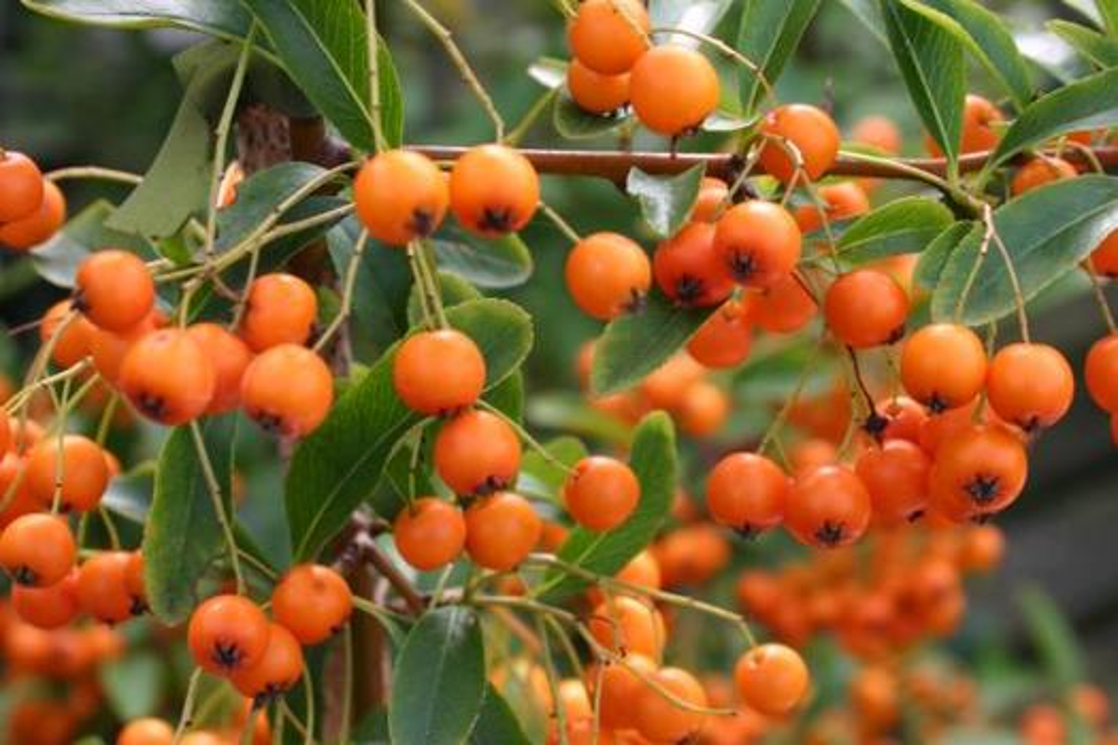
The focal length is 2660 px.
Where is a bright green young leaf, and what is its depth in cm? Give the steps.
Pixel: (380, 426)
Edge pixels: (288, 516), (514, 305)
Span in pixels = sqrt((514 - 288)^2 + (516 - 305)^2) = 309 px
Physical span: about 2.9 cm
Depth = focal length * physical span / span in pixels = 2660 * 2.9 / 309 = 25.0 cm
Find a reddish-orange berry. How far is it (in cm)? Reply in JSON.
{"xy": [401, 196], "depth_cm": 21.6}
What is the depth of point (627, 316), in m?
0.241
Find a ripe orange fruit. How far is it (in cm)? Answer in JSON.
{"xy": [169, 377], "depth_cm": 21.4}
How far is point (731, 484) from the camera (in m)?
0.252
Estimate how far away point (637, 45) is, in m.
0.238
